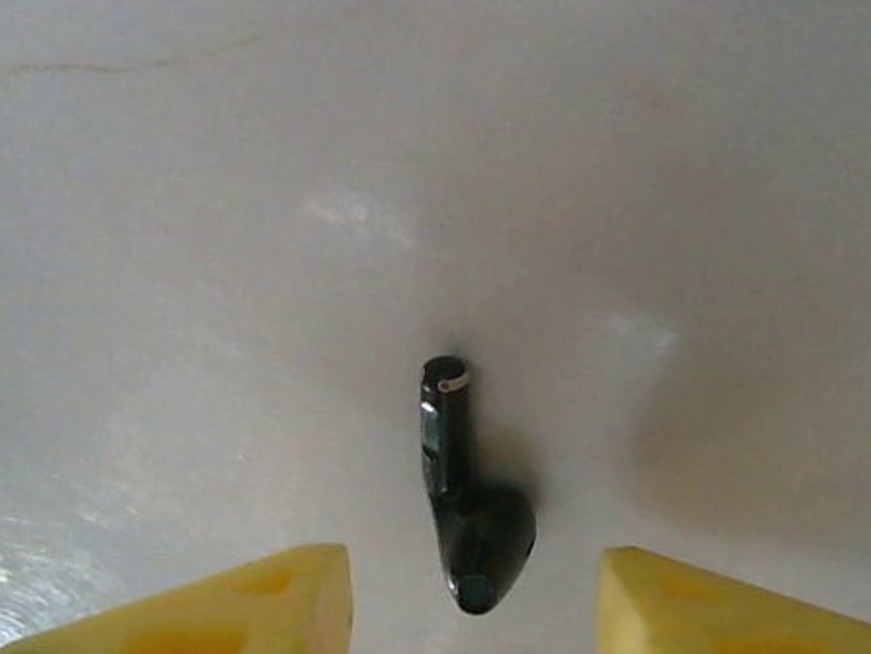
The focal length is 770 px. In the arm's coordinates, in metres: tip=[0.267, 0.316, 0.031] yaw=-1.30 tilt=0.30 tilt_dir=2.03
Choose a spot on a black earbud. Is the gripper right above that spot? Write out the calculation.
Black earbud: pixel (488, 525)
Where the gripper would land: (477, 574)
Gap right in the image ~ 0.000 m
Gap up in the image ~ 0.003 m
Image right, in the arm's axes = (cos(yaw), sin(yaw)) = (cos(-1.30), sin(-1.30)) = (0.267, -0.964)
Image up, in the arm's axes = (-sin(yaw), cos(yaw)) = (0.964, 0.267)
Move = gap right * image right + gap up * image up = 0.000 * (0.267, -0.964) + 0.003 * (0.964, 0.267) = (0.003, 0.001) m
Target = tip + move = (0.267, 0.316) + (0.003, 0.001) = (0.270, 0.317) m
Length of the move = sqrt(0.003**2 + 0.001**2) = 0.003 m
Lined up (within 0.02 m)? 0.003 < 0.02, so yes
